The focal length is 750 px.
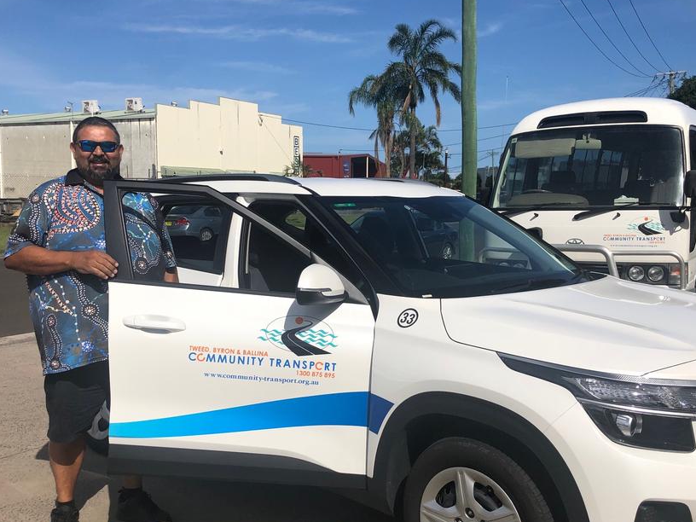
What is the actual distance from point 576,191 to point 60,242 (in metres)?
5.77

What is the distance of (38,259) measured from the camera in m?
3.45

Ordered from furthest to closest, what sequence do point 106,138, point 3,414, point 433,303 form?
point 3,414, point 106,138, point 433,303

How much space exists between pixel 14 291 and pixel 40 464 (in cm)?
859

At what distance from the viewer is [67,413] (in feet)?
11.7

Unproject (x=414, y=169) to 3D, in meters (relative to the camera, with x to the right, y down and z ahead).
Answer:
(3.84, -5.25, 42.84)

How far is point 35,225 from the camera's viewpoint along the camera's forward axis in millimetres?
3531

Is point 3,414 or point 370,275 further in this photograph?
point 3,414

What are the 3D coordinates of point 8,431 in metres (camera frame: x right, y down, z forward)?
(-2.43, 1.22, 5.31)

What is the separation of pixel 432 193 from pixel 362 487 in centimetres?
181

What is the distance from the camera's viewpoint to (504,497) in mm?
2793

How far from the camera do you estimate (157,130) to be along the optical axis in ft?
152

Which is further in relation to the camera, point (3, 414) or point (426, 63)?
point (426, 63)

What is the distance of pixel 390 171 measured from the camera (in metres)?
42.3

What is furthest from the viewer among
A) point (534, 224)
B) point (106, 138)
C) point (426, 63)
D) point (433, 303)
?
point (426, 63)

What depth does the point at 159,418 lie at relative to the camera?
11.3ft

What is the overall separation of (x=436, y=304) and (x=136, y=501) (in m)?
1.93

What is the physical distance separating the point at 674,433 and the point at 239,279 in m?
2.20

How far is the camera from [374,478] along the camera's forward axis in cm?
315

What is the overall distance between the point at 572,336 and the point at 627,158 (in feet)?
17.8

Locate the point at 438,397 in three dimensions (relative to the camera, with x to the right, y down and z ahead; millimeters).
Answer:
(355, 535, 2904)

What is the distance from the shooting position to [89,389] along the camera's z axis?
3590 millimetres

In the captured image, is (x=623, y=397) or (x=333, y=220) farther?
(x=333, y=220)
